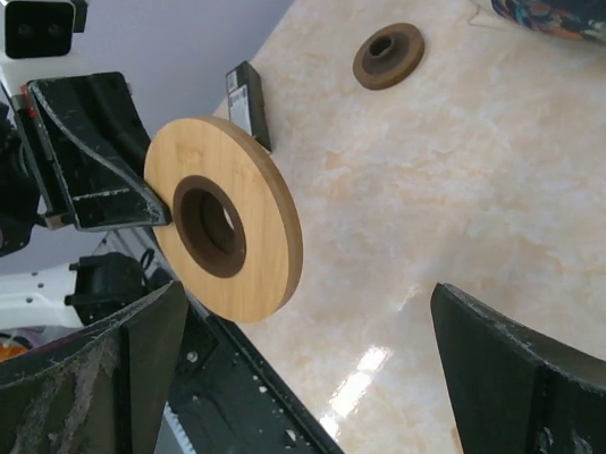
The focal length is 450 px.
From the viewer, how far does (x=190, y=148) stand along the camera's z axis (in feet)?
0.768

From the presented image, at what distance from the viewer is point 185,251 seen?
0.266 m

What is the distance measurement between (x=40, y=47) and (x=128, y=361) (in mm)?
273

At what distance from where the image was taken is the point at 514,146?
17.18 inches

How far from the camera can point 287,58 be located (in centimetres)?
73.7

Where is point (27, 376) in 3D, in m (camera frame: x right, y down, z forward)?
(-0.046, 0.025, 0.075)

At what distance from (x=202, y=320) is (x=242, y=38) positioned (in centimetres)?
53.0

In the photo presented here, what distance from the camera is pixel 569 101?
421 millimetres

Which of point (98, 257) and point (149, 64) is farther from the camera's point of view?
point (149, 64)

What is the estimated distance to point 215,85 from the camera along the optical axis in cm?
83.9

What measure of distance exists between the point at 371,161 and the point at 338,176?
47mm

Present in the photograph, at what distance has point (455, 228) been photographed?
43.9cm

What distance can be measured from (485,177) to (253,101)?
0.383m

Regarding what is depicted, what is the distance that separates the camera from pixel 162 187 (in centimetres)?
26.2

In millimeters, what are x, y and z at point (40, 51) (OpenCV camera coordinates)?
(-171, -114, 295)

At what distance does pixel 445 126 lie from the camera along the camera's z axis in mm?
497

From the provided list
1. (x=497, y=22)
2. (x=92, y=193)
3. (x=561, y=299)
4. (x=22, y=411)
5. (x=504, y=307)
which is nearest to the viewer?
(x=22, y=411)

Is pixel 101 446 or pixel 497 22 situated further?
pixel 497 22

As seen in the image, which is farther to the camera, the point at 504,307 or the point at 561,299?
the point at 504,307

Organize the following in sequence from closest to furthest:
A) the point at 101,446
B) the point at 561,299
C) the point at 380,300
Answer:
the point at 101,446, the point at 561,299, the point at 380,300

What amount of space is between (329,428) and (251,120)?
427 millimetres

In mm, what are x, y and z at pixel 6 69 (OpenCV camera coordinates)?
(-186, -99, 285)

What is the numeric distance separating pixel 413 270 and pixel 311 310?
0.127 m
